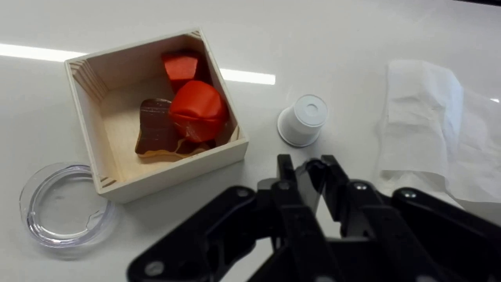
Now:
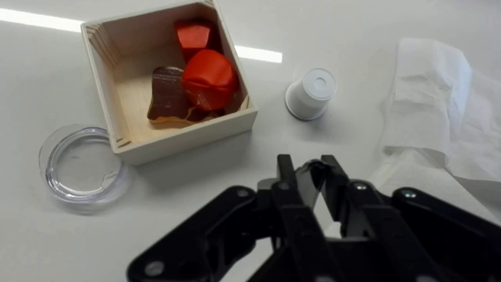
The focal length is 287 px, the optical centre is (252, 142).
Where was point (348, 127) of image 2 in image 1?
[343, 152]
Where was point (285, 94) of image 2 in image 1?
[276, 121]
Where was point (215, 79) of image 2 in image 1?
[203, 111]
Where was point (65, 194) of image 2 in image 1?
[48, 239]
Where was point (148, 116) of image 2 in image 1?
[136, 151]
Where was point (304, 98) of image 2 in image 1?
[296, 125]
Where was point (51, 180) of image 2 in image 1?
[32, 224]
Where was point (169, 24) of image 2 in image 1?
[156, 56]
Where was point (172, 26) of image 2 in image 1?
[159, 58]
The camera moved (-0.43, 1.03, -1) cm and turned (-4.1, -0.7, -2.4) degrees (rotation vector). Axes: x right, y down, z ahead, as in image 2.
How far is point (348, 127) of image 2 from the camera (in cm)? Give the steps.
In image 1: (343, 152)
Lens distortion: small
Without the rotation = (343, 152) rotated by (4.1, 0.7, 2.4) degrees = (347, 135)
Parallax in y = 135 - 127 = 8 px, too small to triangulate
Depth ≈ 34.0 cm
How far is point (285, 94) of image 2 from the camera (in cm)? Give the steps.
In image 1: (276, 121)
Lens distortion: small
Without the rotation = (276, 121) rotated by (4.1, 0.7, 2.4) degrees = (281, 101)
Parallax in y = 101 - 94 = 7 px, too small to triangulate
Depth ≈ 34.1 cm
